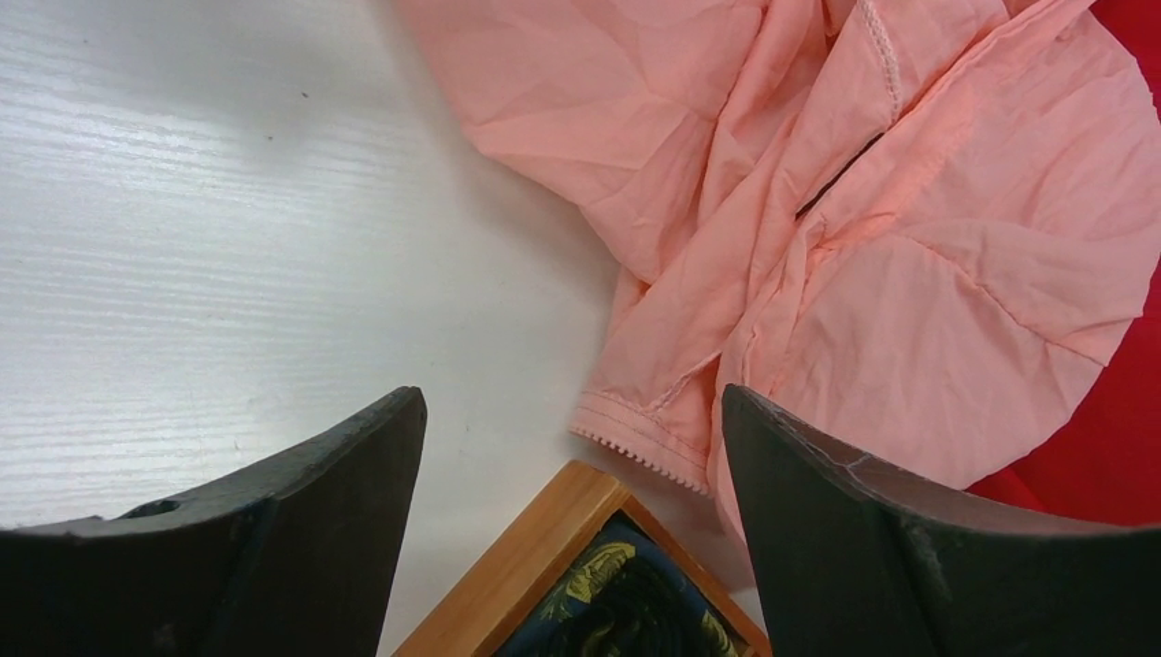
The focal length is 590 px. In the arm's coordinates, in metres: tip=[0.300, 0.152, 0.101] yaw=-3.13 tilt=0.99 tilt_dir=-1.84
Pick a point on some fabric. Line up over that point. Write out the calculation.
Fabric: at (626, 608)
Where the gripper would land: (479, 382)
Error right in the picture ≈ 0.031 m
Error up in the picture ≈ -0.069 m
Picture right, in the arm's axes = (cos(yaw), sin(yaw)) = (cos(-3.13), sin(-3.13)) = (-1.000, -0.012)
Picture up, in the arm's axes = (-sin(yaw), cos(yaw)) = (0.012, -1.000)
Move = error right × picture right + error up × picture up = 0.031 × (-1.000, -0.012) + (-0.069) × (0.012, -1.000) = (-0.032, 0.069) m
Target = tip + move = (0.300, 0.152) + (-0.032, 0.069) = (0.268, 0.221) m
Length of the move = √((-0.032)² + 0.069²) = 0.076 m
Lined up to begin with (within 0.02 m)? 0.076 ≥ 0.02, so no
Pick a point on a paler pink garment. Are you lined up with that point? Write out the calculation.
Paler pink garment: at (856, 171)
Where the gripper would land: (479, 382)
Error right in the picture ≈ 0.104 m
Error up in the picture ≈ 0.071 m
Picture right, in the arm's axes = (cos(yaw), sin(yaw)) = (cos(-3.13), sin(-3.13)) = (-1.000, -0.012)
Picture up, in the arm's axes = (-sin(yaw), cos(yaw)) = (0.012, -1.000)
Move = error right × picture right + error up × picture up = 0.104 × (-1.000, -0.012) + 0.071 × (0.012, -1.000) = (-0.103, -0.072) m
Target = tip + move = (0.300, 0.152) + (-0.103, -0.072) = (0.197, 0.080) m
Length of the move = √((-0.103)² + (-0.072)²) = 0.126 m
Lined up (within 0.02 m)? 0.126 ≥ 0.02, so no
